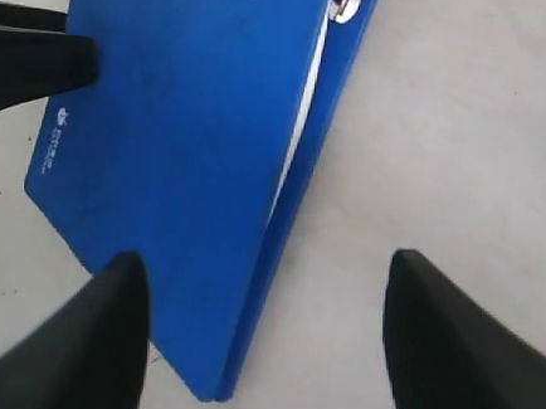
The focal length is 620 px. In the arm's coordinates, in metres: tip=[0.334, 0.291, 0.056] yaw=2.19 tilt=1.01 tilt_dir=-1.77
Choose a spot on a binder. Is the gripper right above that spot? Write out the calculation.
Binder: pixel (179, 161)
Going straight down, the gripper lands at: (435, 308)
Offset right in the image: about -0.089 m
Offset up in the image: about 0.051 m
Image right, in the arm's axes = (cos(yaw), sin(yaw)) = (cos(2.19), sin(2.19)) = (-0.580, 0.814)
Image up, in the arm's axes = (-sin(yaw), cos(yaw)) = (-0.814, -0.580)
Move = offset right * image right + offset up * image up = -0.089 * (-0.580, 0.814) + 0.051 * (-0.814, -0.580) = (0.010, -0.102) m
New position = tip + move = (0.334, 0.291) + (0.010, -0.102) = (0.344, 0.189) m
Distance to move = sqrt(0.010^2 + (-0.102)^2) = 0.102 m
Lined up (within 0.02 m)? 0.102 >= 0.02, so no
